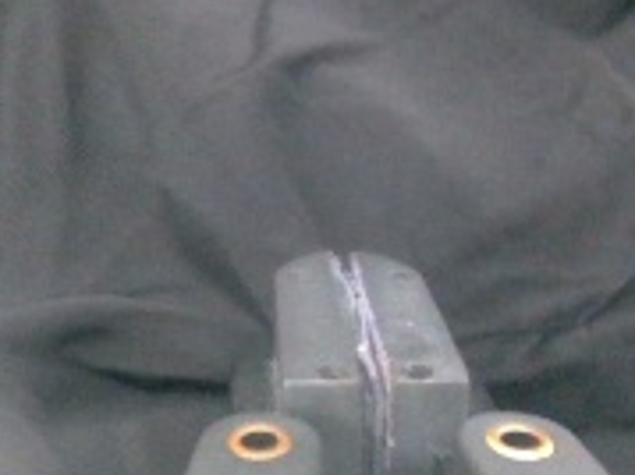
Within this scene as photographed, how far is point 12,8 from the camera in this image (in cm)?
17.2

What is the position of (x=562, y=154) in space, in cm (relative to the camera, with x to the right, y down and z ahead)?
(5.1, -1.7, 16.5)

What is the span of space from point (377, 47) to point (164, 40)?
0.046 metres

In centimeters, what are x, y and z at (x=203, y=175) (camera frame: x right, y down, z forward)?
(-2.4, -1.3, 15.9)

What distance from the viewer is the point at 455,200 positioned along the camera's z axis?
154mm

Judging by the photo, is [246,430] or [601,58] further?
[601,58]

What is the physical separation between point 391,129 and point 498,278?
0.037m

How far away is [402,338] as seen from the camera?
3.40 inches

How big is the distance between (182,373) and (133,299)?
0.019 m

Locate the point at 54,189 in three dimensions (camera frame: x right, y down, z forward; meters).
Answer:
(-0.056, -0.010, 0.163)

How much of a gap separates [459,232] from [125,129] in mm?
73

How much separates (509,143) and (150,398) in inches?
3.61

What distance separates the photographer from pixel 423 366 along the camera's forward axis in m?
0.080

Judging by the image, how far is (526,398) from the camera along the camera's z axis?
147 mm

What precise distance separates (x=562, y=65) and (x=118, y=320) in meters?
0.110

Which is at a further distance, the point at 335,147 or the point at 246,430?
the point at 335,147

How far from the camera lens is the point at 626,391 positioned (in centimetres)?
14.9

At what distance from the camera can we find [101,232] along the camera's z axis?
0.161 meters

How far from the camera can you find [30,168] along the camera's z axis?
6.42 inches

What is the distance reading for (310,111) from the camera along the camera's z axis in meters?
0.163
